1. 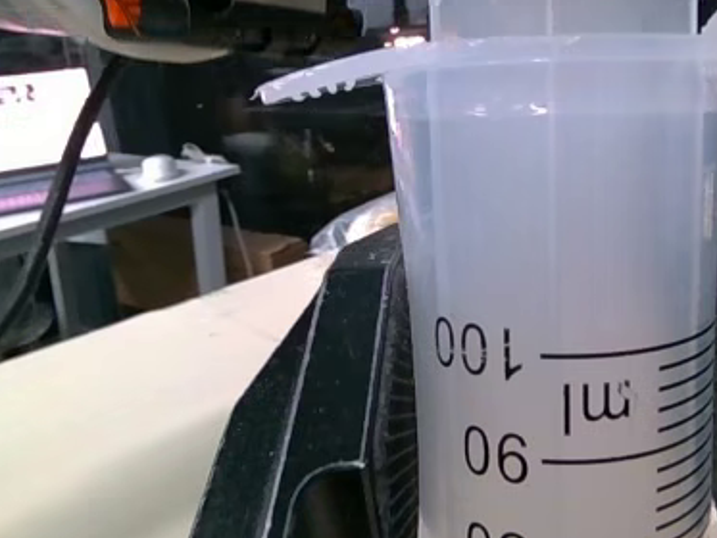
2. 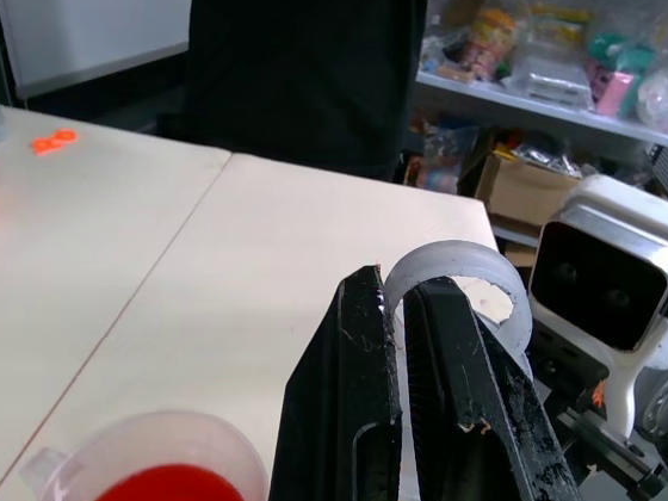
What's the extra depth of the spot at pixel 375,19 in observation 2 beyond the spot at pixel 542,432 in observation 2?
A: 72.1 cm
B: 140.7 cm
A

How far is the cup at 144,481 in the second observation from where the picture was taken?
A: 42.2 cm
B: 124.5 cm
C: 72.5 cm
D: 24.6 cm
D

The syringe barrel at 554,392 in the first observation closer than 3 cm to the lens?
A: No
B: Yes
A

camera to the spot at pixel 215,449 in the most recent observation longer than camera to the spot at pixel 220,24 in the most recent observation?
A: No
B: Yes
A

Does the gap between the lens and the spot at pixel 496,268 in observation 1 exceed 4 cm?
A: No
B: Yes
B

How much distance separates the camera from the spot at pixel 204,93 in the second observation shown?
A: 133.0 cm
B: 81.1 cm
B

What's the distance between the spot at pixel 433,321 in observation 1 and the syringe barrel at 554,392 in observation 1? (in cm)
1.4 cm.

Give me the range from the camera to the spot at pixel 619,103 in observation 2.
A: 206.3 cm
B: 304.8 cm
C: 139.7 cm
C

